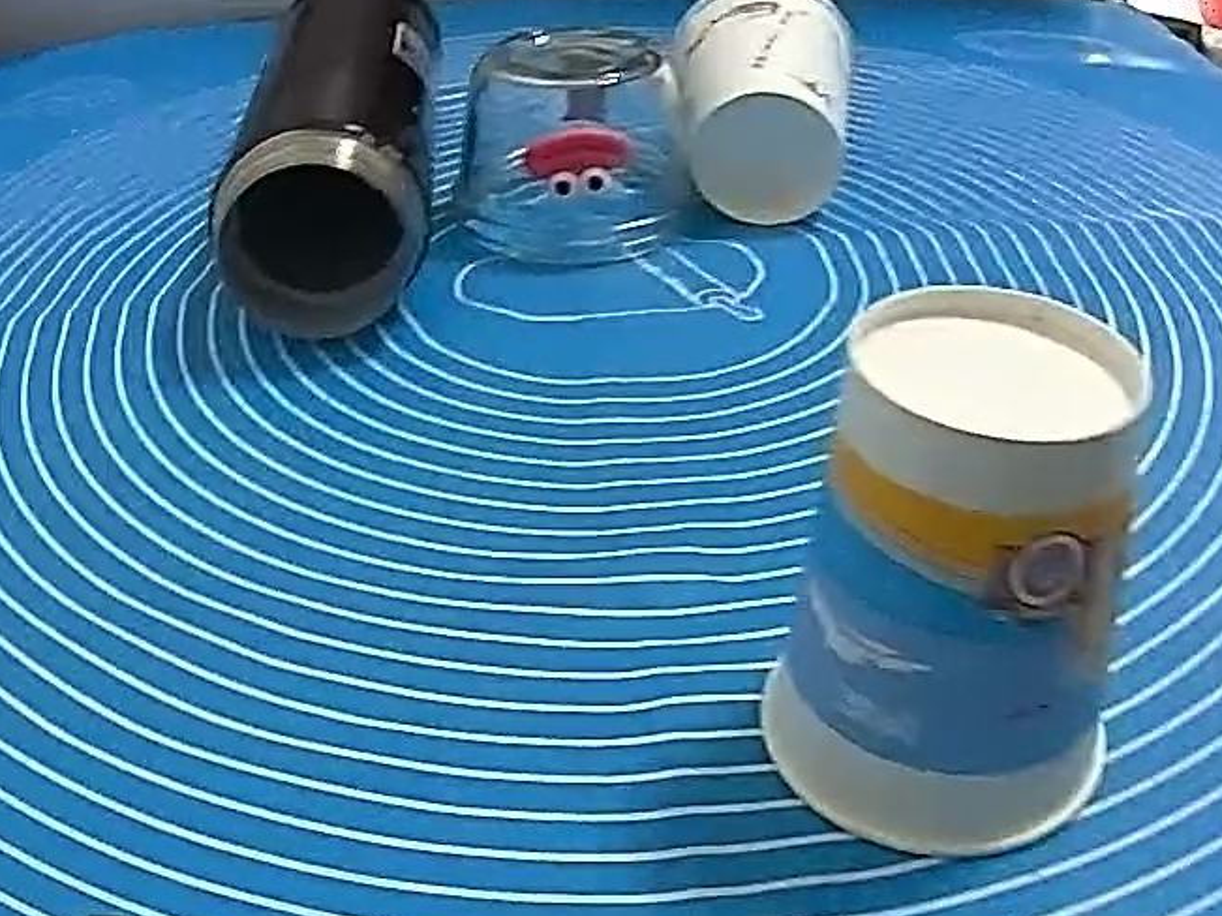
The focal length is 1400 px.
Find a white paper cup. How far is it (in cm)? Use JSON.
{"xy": [937, 687], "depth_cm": 22.8}
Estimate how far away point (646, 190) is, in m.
0.43
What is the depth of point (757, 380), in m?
0.38
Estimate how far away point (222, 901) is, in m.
0.24
